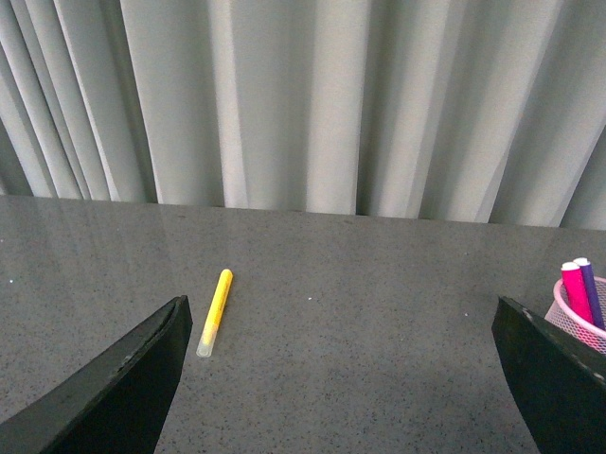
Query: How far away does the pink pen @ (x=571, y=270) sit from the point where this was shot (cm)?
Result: Approx. 35.6 centimetres.
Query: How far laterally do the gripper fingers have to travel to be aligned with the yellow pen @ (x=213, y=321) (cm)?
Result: 10.9 centimetres left.
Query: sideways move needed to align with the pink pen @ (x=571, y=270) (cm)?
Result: 24.6 centimetres right.
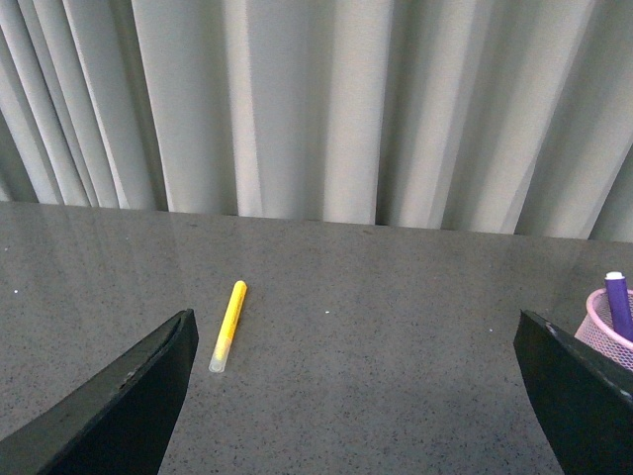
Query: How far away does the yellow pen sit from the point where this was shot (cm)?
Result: Approx. 42.7 centimetres.
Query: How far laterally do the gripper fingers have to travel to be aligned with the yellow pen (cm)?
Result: 10.4 centimetres left.
